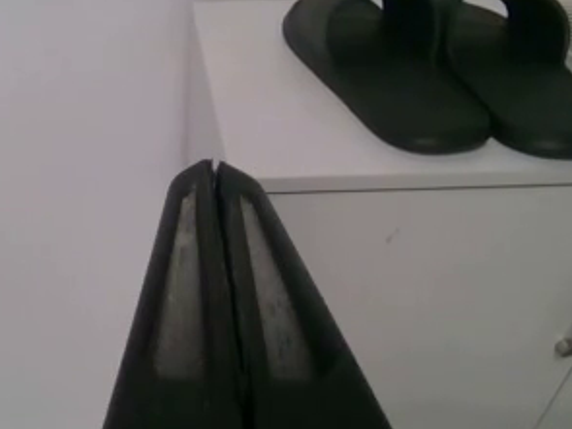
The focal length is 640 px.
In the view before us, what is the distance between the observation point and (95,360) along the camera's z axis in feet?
2.105

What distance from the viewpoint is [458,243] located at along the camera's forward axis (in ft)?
1.027

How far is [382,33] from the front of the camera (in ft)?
1.206

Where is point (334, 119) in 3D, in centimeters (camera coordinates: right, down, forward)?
(2.1, -4.5, 30.7)

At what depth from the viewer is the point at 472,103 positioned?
0.314 metres

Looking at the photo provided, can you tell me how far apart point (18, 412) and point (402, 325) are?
51.3 cm

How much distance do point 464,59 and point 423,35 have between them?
24mm

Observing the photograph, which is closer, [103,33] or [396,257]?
[396,257]

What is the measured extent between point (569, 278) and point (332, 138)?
5.79 inches

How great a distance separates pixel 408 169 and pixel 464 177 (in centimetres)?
2.6

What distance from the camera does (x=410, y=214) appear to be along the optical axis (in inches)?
11.55

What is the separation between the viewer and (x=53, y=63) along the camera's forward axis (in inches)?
17.63

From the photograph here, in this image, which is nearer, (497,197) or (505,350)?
(497,197)

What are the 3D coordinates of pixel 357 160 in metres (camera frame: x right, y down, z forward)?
(0.029, -0.023, 0.282)

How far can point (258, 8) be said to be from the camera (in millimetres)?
431

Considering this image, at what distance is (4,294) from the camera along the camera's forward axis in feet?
1.848

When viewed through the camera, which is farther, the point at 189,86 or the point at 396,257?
the point at 189,86

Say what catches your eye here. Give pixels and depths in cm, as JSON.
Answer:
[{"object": "cabinet", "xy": [417, 243], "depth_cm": 30.6}]
